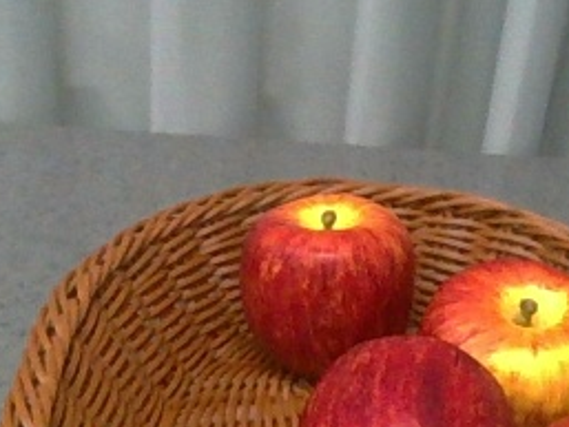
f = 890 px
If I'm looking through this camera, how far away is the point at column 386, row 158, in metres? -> 0.632 m
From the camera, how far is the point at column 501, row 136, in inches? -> 25.4 in
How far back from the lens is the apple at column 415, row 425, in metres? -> 0.240 m
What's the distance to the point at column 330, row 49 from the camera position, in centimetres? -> 64.2 cm
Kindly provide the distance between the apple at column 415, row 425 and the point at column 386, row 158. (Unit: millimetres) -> 405 mm
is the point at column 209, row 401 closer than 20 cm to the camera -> Nope
